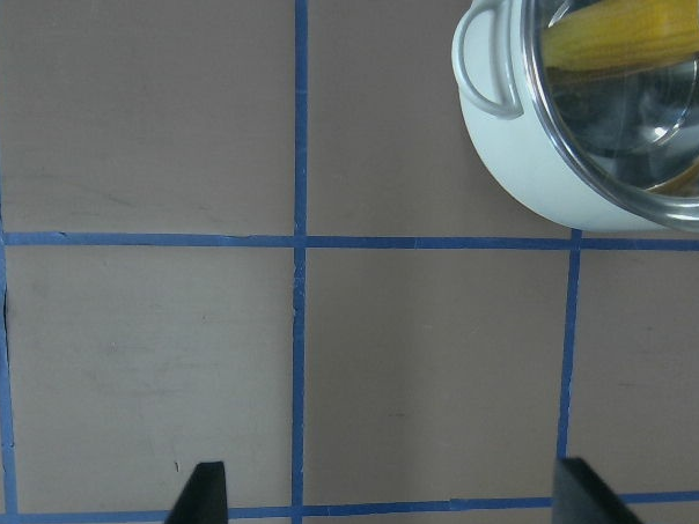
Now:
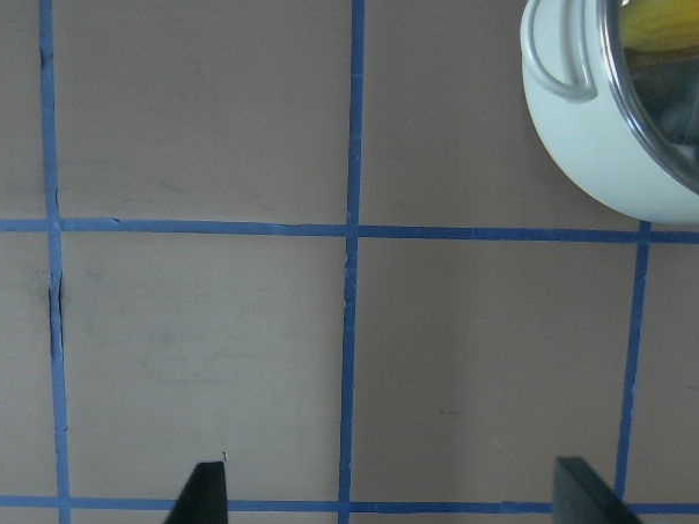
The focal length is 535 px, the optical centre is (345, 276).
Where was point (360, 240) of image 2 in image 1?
[308, 250]
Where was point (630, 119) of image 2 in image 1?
[553, 137]
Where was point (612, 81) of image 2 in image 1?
[536, 100]
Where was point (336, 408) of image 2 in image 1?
[287, 415]
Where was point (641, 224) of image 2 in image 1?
[573, 232]
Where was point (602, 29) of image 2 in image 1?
[525, 51]
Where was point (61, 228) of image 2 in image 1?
[6, 242]
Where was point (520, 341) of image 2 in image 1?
[463, 345]
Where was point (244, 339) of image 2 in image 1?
[195, 349]
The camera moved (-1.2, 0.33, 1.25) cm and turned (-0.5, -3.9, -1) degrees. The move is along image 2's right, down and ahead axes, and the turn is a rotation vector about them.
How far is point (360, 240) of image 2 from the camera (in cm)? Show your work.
Match in image 1: (308, 250)
Lens distortion: small
Without the rotation = (308, 250) rotated by (0.5, 3.9, 1) degrees = (345, 245)
Disparity in x = 345 - 360 = -15 px
Pixels from centre = 345 - 345 = 0 px
Depth = (focal length × move right - pixels from centre × move ahead) / disparity = (535 × (-1.2) - 0 × 1.25) / (-15) = (-642 - 0) / (-15) = -642 / (-15) = 42.8 cm
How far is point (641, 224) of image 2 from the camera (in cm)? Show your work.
Match in image 1: (573, 232)
Lens distortion: small
Without the rotation = (573, 232) rotated by (0.5, 3.9, 1) degrees = (618, 230)
Disparity in x = 618 - 641 = -23 px
Pixels from centre = 618 - 345 = 273 px
Depth = (focal length × move right - pixels from centre × move ahead) / disparity = (535 × (-1.2) - 273 × 1.25) / (-23) = (-642 - 341.25) / (-23) = -983.25 / (-23) = 42.8 cm
